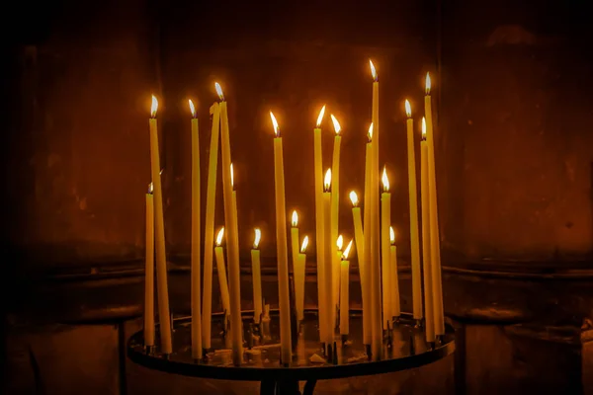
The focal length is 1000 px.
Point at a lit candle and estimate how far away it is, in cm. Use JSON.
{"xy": [376, 232], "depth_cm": 96.1}
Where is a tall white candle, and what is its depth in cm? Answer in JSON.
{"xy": [159, 238], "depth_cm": 98.6}
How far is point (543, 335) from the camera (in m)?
1.321
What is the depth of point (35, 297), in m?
1.310
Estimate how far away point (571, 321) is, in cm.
131.0
